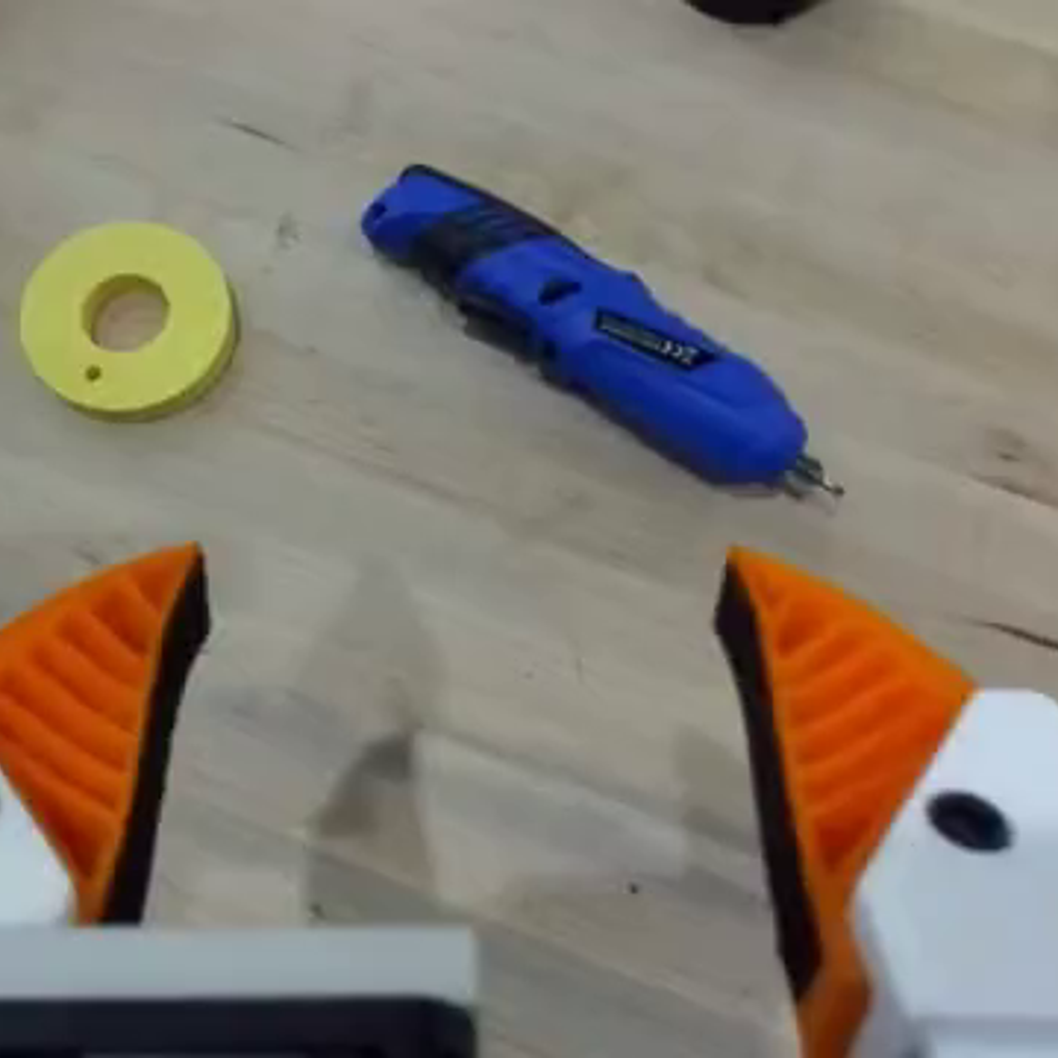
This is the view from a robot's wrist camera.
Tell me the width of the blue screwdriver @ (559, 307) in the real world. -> approximately 5.1cm
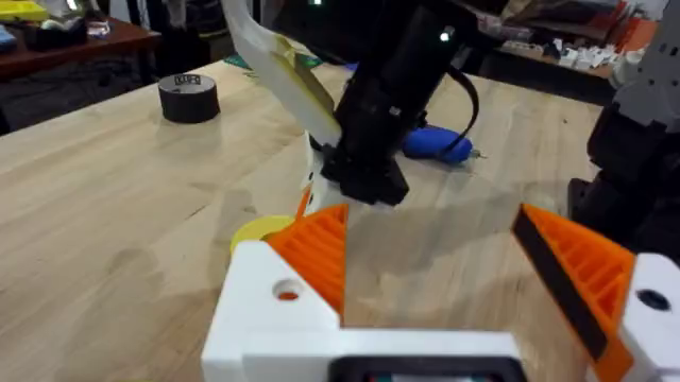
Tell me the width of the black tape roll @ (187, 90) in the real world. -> approximately 7.9cm
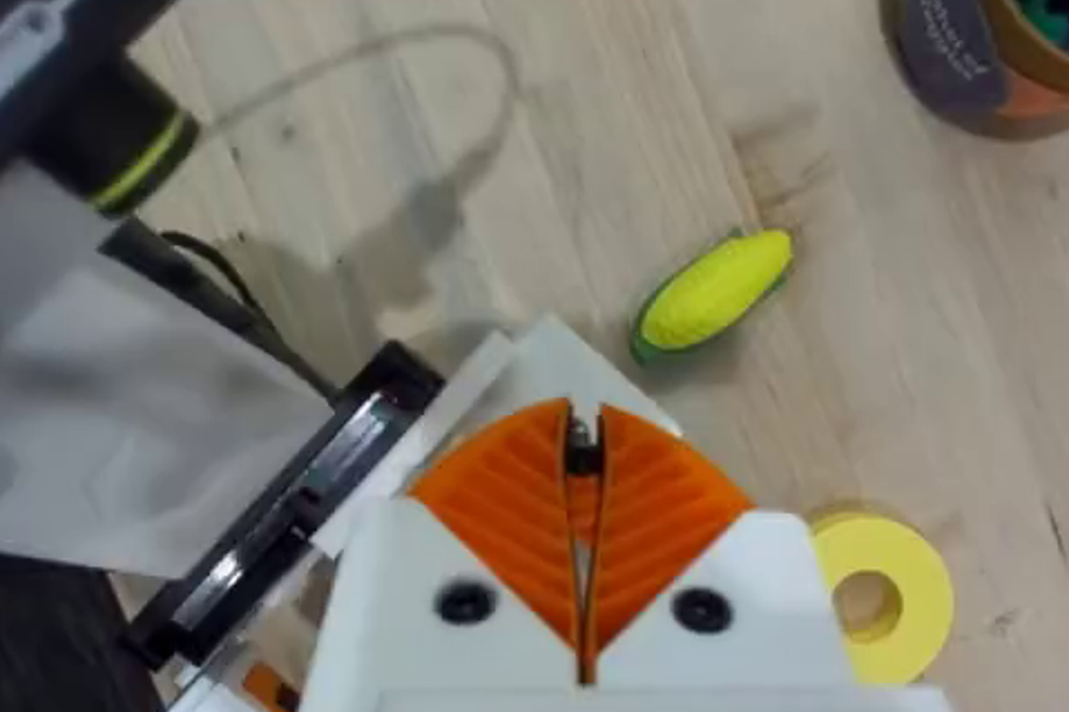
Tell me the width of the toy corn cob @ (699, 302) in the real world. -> approximately 3.4cm
